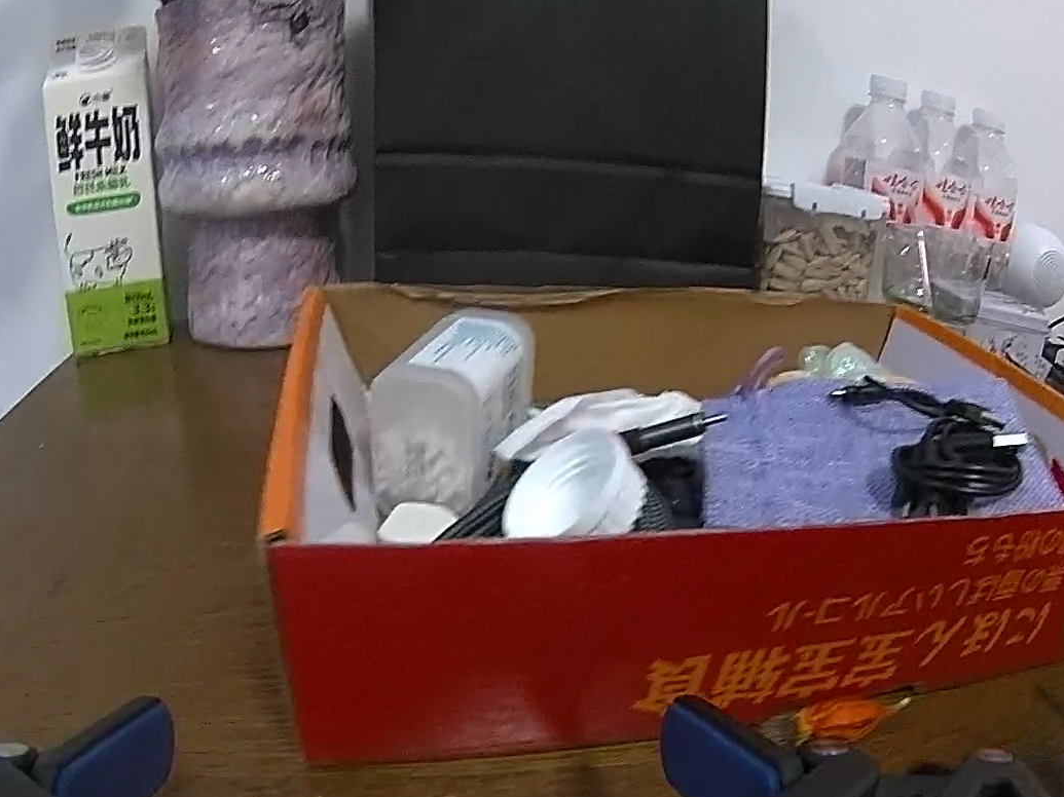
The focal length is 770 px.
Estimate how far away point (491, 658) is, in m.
0.173
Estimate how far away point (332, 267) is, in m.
0.505
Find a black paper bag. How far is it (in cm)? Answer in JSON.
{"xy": [571, 84], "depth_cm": 41.8}
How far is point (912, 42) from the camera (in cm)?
46.6
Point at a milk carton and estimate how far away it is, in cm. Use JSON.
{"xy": [108, 197], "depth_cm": 45.9}
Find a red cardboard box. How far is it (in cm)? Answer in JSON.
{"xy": [714, 639], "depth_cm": 17.6}
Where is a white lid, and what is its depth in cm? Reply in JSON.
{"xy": [571, 490], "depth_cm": 20.7}
